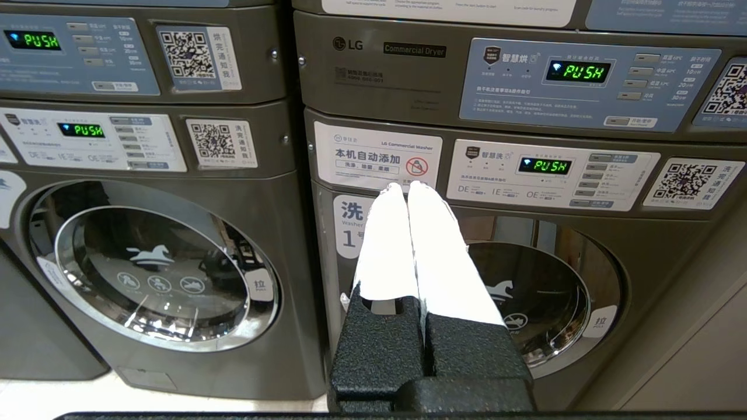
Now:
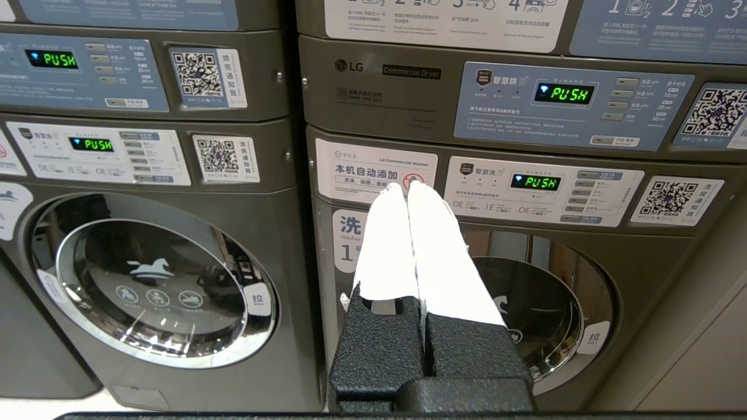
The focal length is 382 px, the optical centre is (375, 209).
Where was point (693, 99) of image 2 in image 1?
[717, 76]
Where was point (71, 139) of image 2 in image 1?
[60, 124]
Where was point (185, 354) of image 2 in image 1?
[190, 339]
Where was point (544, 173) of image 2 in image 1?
[554, 156]
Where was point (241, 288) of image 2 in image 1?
[243, 274]
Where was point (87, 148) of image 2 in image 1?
[77, 134]
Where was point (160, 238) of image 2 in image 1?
[160, 223]
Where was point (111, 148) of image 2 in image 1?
[102, 134]
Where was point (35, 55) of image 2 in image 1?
[14, 36]
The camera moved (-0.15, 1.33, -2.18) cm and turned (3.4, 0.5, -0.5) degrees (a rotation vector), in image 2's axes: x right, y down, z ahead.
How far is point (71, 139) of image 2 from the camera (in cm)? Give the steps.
In image 1: (60, 124)
Lens distortion: small
With the camera's turn undone = (60, 124) rotated by (-3.4, -0.5, 0.5) degrees = (59, 144)
Shift in x = 59 - 71 = -12 px
Pixels from centre = 59 - 375 = -316 px
Depth = (focal length * move right - pixels from centre * move ahead) / shift = (382 * (-0.15) - (-316) * (-2.18)) / (-12) = (-57.3 - 688.88) / (-12) = -746.18 / (-12) = 62.2 cm
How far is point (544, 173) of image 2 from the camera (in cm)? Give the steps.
In image 1: (554, 156)
Lens distortion: small
With the camera's turn undone = (554, 156) rotated by (-3.4, -0.5, 0.5) degrees = (549, 181)
Shift in y = 181 - 173 = 8 px, too small to triangulate
Estimated depth ~ 56.7 cm
